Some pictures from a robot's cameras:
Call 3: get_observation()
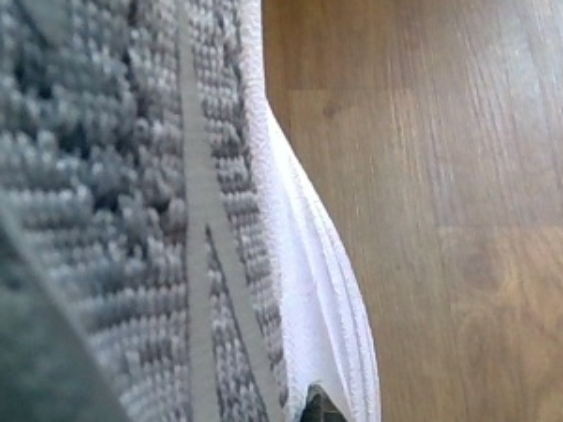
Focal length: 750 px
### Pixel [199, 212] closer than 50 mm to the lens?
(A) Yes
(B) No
(B) No

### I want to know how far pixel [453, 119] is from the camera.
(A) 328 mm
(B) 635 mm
(B) 635 mm

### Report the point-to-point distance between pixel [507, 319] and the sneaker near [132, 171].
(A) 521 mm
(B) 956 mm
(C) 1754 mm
(A) 521 mm

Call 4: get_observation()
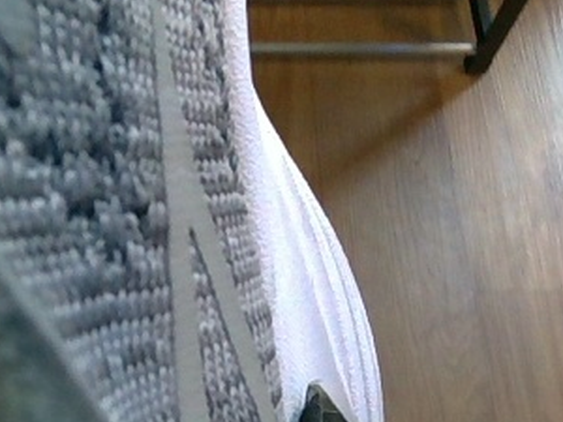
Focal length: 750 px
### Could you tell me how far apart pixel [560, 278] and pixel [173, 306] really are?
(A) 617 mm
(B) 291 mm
(A) 617 mm

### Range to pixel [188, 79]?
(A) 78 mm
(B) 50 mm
(A) 78 mm

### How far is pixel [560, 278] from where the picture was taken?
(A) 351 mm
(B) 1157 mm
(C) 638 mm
(C) 638 mm

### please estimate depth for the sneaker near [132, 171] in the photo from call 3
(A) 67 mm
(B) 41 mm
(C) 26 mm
(A) 67 mm

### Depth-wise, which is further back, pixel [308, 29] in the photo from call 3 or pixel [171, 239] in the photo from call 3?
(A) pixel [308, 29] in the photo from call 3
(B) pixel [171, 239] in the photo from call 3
(A) pixel [308, 29] in the photo from call 3

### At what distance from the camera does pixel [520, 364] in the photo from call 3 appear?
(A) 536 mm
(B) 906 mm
(A) 536 mm

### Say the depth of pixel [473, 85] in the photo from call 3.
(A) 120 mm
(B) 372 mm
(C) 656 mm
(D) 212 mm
(C) 656 mm

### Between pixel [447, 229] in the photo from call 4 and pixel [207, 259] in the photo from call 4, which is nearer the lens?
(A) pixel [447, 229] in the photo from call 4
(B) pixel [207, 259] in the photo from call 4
(B) pixel [207, 259] in the photo from call 4

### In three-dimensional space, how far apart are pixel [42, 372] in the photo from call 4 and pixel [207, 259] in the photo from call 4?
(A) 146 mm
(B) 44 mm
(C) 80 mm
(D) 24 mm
(D) 24 mm

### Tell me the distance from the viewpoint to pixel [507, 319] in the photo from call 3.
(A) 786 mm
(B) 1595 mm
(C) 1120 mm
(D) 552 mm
(D) 552 mm

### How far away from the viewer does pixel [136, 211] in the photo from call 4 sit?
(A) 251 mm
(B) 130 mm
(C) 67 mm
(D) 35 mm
(C) 67 mm

